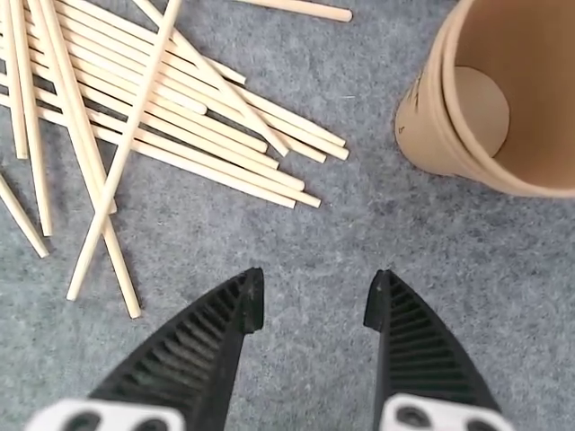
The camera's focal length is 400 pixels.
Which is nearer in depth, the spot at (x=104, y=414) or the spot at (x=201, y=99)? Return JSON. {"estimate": "spot at (x=104, y=414)"}
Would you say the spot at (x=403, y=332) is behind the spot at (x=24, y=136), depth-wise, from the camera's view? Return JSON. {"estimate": false}
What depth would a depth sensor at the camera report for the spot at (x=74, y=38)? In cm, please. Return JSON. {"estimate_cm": 20.9}
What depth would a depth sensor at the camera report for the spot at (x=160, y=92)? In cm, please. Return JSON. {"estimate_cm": 21.0}
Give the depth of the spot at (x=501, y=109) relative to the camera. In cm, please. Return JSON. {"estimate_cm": 20.1}
